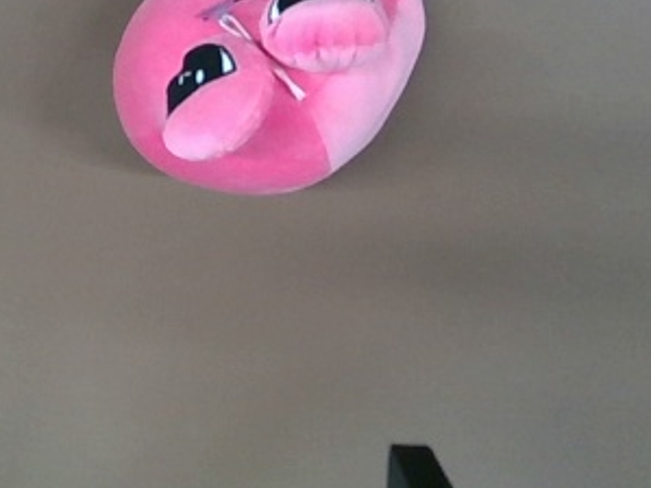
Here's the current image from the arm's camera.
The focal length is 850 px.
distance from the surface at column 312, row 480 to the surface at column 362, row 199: 0.243 m
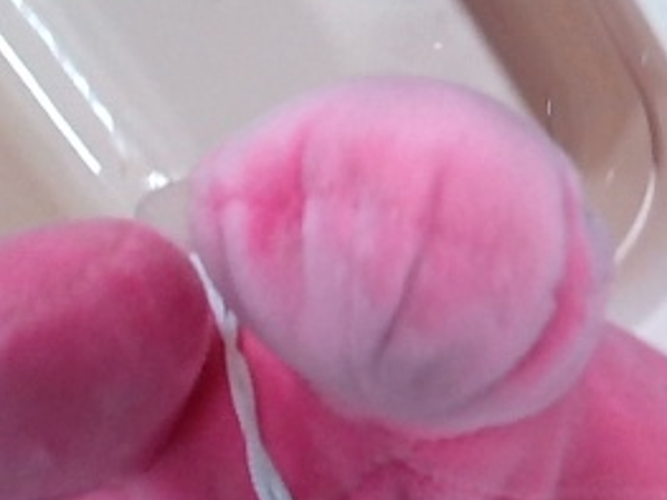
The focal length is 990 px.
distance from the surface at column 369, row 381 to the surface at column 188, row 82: 0.270 m
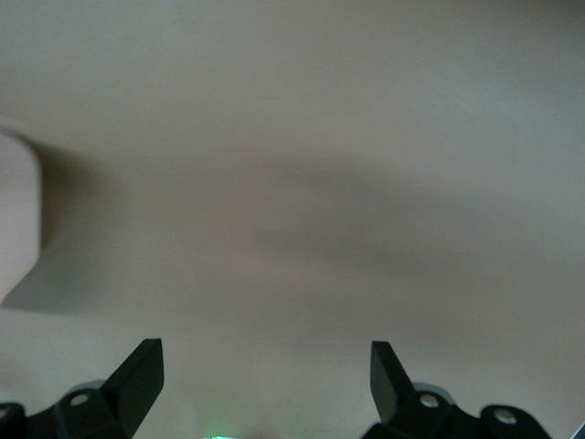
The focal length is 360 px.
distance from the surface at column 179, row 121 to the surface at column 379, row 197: 0.285 m
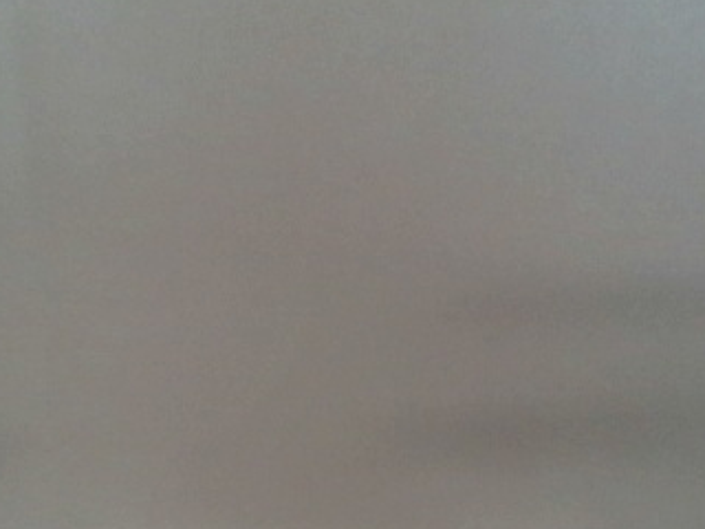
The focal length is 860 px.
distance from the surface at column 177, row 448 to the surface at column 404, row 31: 0.316 m
